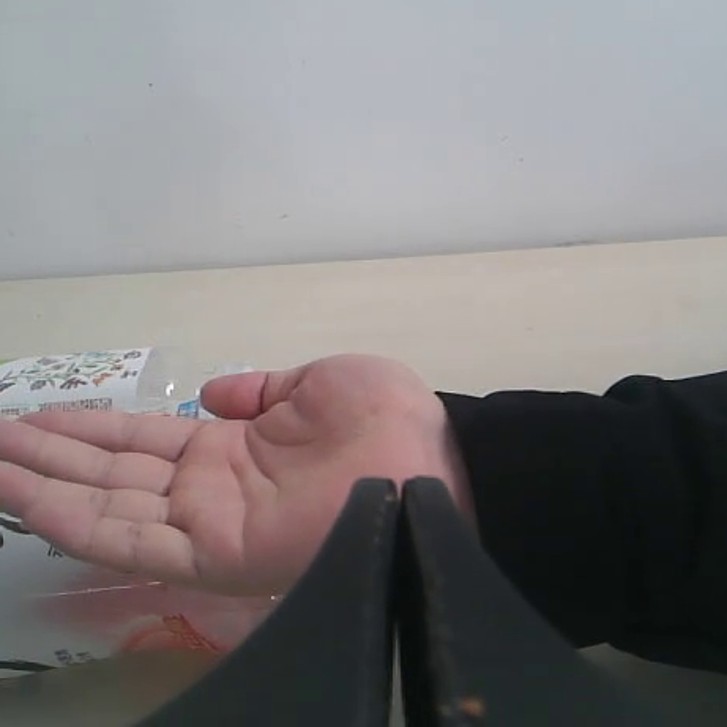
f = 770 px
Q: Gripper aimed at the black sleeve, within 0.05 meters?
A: no
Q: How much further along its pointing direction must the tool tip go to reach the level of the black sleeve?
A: approximately 0.083 meters
